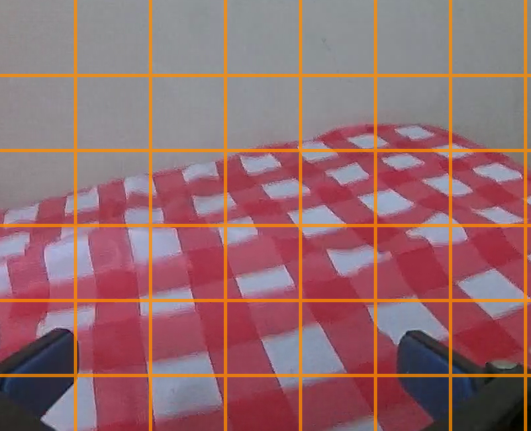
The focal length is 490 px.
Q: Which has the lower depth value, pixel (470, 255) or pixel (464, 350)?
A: Pixel (464, 350).
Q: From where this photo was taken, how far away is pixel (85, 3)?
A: About 392 millimeters.
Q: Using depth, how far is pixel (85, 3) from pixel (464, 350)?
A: About 401 millimeters.
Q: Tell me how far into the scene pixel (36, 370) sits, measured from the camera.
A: About 101 millimeters.
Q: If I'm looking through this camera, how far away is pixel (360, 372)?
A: About 211 millimeters.
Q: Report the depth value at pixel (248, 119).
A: About 481 millimeters.
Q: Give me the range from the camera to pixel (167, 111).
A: About 453 millimeters.
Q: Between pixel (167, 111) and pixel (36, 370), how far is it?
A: About 379 millimeters.
